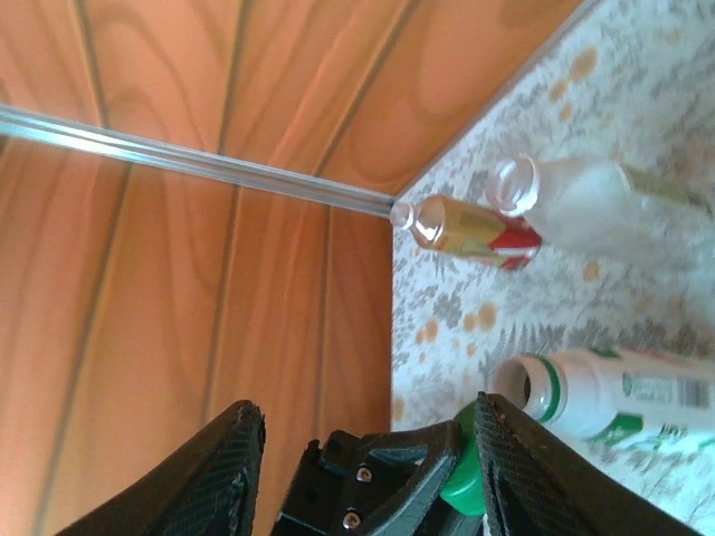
Depth comparison between the surface at (178,36) and the surface at (610,465): which is farther?
=> The surface at (178,36)
Depth comparison between the surface at (603,367) and the surface at (495,86): which is farther?
=> The surface at (495,86)
Depth comparison between the surface at (587,217) and the surface at (193,21): which is farther?
=> The surface at (193,21)
For this image, is the surface at (457,17) less than 100 cm away from the camera? Return a boolean.
=> True
How far apart are the surface at (193,21) and the surface at (495,86) in real space, point to point? Roughly is fine.
=> ~46 cm
